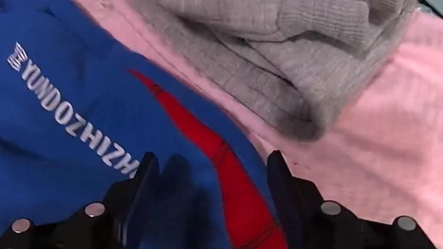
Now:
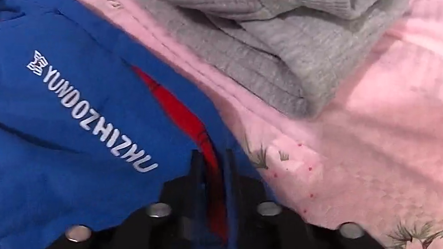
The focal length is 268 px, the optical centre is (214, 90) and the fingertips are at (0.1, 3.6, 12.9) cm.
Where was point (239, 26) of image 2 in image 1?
[247, 44]
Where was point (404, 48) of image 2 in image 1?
[397, 72]
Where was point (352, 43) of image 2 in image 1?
[359, 71]
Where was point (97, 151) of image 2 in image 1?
[86, 159]
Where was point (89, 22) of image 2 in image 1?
[83, 27]
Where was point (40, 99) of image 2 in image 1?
[19, 99]
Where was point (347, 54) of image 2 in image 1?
[354, 82]
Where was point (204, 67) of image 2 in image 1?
[203, 80]
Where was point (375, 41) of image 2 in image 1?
[377, 68]
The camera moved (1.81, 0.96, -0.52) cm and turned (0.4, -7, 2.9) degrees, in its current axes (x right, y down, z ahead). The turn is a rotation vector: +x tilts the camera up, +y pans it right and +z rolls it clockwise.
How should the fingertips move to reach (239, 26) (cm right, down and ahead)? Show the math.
In image 1: (247, 44)
Lens distortion: small
With the camera's turn undone = (247, 44) rotated by (-0.4, 7, -2.9) degrees = (278, 42)
Shift in x = 278 - 239 = 39 px
Pixels from centre = 278 - 214 = 64 px
Depth = (focal length × move right - pixels from centre × move ahead) / shift = (268 × 1.81 - 64 × (-0.52)) / 39 = (485.08 - (-33.28)) / 39 = 518.36 / 39 = 13.3 cm
Right of the camera = (x - centre x) × depth / focal length = (239 - 214) × 13.3 / 268 = 1.2 cm
Down from the camera = (y - centre y) × depth / focal length = (26 - 90) × 13.3 / 268 = -3.2 cm
Offset = (right, down, depth) - fingertips = (1.2, -3.2, 13.3) - (0.1, 3.6, 12.9) = (1.1, -6.8, 0.4) cm
Between the fingers? no
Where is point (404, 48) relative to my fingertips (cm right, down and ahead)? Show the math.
In image 1: (397, 72)
Lens distortion: large, but it has little effect on this depth
With the camera's turn undone = (397, 72) rotated by (-0.4, 7, -2.9) degrees = (448, 61)
Shift in x = 448 - 404 = 44 px
Pixels from centre = 448 - 214 = 234 px
Depth = (focal length × move right - pixels from centre × move ahead) / shift = (268 × 1.81 - 234 × (-0.52)) / 44 = (485.08 - (-121.68)) / 44 = 606.76 / 44 = 13.8 cm
Right of the camera ≈ 12.2 cm
Down from the camera ≈ -2.7 cm
Offset = (right, down, depth) - fingertips = (12.2, -2.7, 13.8) - (0.1, 3.6, 12.9) = (12.1, -6.3, 0.9) cm
Between the fingers? no
